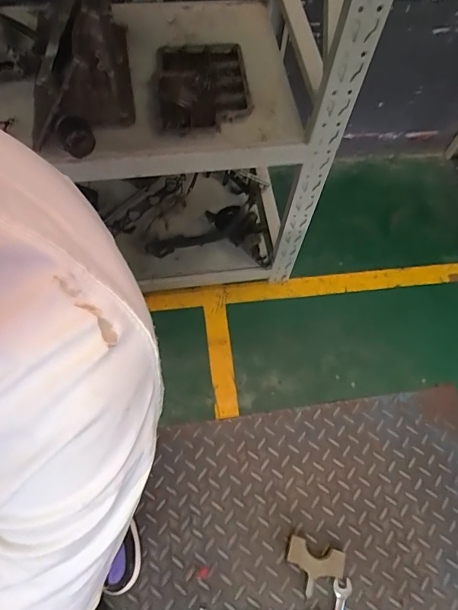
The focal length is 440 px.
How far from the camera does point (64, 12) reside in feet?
3.155

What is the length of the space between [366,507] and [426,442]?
0.176m

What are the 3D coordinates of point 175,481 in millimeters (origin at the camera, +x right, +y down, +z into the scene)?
(-100, 329, 817)

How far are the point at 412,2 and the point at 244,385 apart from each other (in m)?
1.313

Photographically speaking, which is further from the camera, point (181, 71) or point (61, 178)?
point (181, 71)

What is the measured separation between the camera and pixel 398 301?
1.757 m

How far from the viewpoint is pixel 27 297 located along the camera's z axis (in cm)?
17.7

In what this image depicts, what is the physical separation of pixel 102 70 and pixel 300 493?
93.5cm

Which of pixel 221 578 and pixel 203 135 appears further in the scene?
pixel 203 135

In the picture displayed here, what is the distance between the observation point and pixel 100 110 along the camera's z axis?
106.4 cm

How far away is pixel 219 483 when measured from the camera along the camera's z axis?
2.660ft

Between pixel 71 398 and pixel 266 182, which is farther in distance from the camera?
pixel 266 182

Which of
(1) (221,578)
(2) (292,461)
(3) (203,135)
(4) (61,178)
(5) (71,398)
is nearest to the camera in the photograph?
(5) (71,398)

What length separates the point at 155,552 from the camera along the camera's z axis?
0.762 m

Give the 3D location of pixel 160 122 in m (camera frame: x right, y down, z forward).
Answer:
(-0.162, -0.432, 1.040)

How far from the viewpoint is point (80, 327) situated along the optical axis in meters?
0.185

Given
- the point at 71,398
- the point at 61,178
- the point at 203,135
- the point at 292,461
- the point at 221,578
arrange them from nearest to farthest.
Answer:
the point at 71,398
the point at 61,178
the point at 221,578
the point at 292,461
the point at 203,135

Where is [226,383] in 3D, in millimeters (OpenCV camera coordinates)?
(-9, 283, 1578)

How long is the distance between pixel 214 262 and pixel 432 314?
2.929 ft

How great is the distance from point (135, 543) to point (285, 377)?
3.128ft

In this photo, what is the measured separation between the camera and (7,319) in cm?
17.5

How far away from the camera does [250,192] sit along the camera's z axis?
169.4cm

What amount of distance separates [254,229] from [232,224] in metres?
0.088
